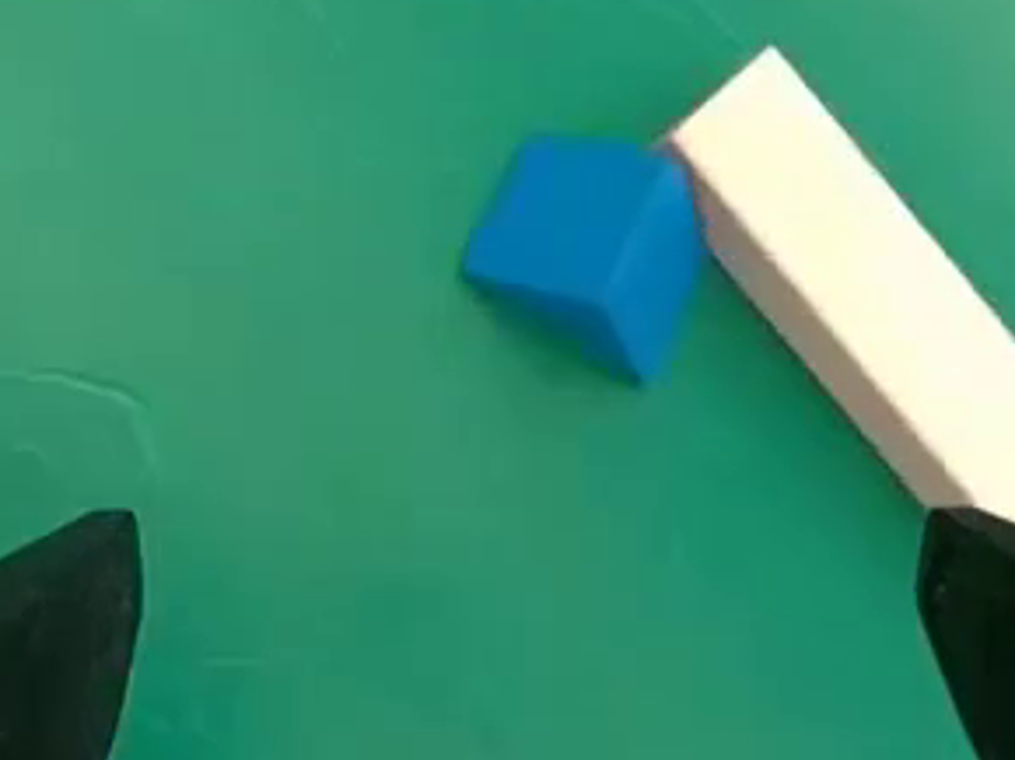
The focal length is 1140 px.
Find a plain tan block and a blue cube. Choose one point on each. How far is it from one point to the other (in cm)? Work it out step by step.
Plain tan block: at (852, 281), depth ≈ 19.7 cm
Blue cube: at (589, 250), depth ≈ 18.6 cm
Offset across the image ≈ 4.8 cm
Depth offset = 19.7 − 18.6 = 1.1 cm
Straight-line distance = √(offset across the image² + depth offset²) = √(4.8² + 1.1²) = 4.9 cm
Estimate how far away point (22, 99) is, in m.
0.178
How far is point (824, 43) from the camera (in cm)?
22.1
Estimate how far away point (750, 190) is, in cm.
19.4
